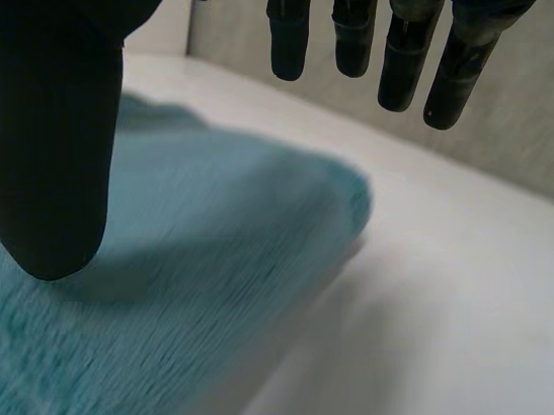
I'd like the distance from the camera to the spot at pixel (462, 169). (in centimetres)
55.7 cm.
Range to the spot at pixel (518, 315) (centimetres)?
27.8 cm.
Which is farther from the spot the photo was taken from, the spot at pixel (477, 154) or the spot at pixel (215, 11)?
The spot at pixel (215, 11).
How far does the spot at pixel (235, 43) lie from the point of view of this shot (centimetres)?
78.9 cm.
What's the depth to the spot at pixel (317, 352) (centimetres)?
20.8 cm.
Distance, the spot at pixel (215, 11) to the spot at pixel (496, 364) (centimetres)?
79.4 cm.
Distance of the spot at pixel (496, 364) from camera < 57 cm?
Yes.
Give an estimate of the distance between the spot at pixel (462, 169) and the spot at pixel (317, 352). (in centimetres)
44.1 cm.
